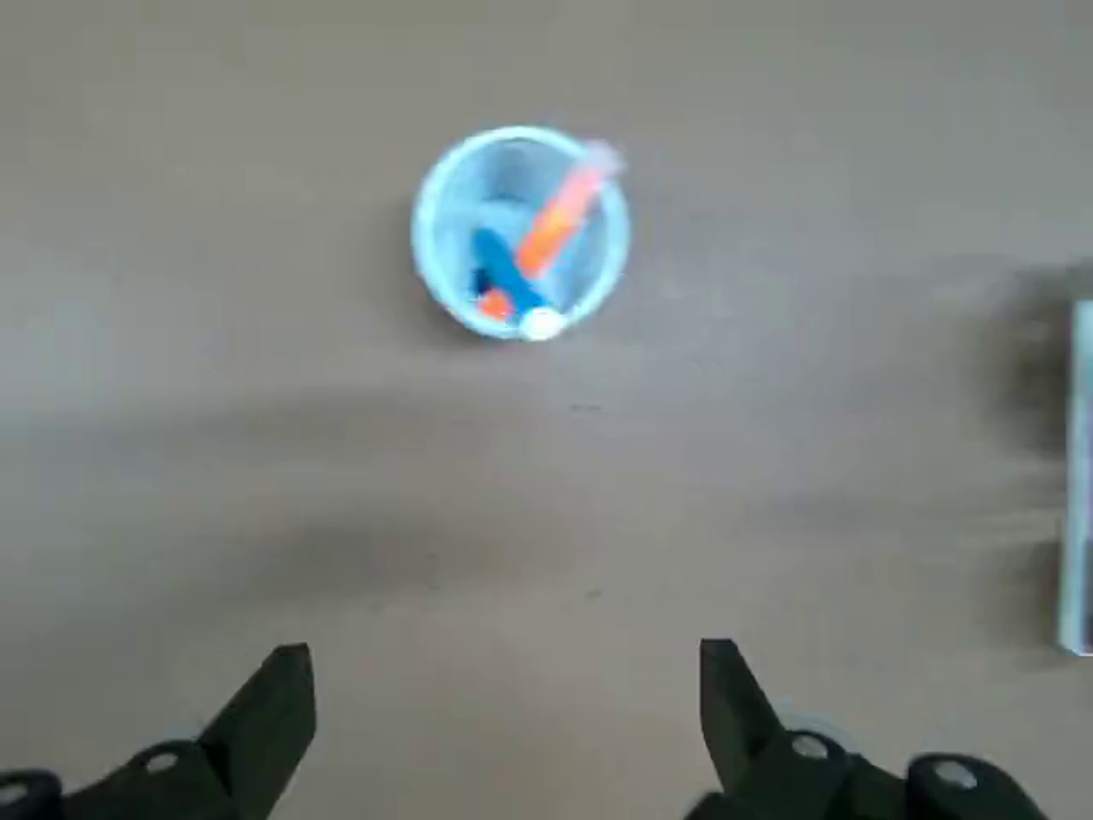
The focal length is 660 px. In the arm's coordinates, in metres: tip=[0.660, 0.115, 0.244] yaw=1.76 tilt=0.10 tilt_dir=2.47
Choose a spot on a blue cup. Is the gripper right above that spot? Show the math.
Blue cup: pixel (496, 180)
Where the gripper would land: (505, 485)
Gap right in the picture ~ -0.003 m
Gap up in the picture ~ 0.158 m
Picture right, in the arm's axes = (cos(yaw), sin(yaw)) = (cos(1.76), sin(1.76)) = (-0.188, 0.982)
Picture up, in the arm's axes = (-sin(yaw), cos(yaw)) = (-0.982, -0.188)
Move = gap right * picture right + gap up * picture up = -0.003 * (-0.188, 0.982) + 0.158 * (-0.982, -0.188) = (-0.155, -0.033) m
New position = tip + move = (0.660, 0.115) + (-0.155, -0.033) = (0.505, 0.082) m
Length of the move = sqrt((-0.155)**2 + (-0.033)**2) = 0.158 m
Lined up (within 0.02 m)? 0.158 >= 0.02, so no
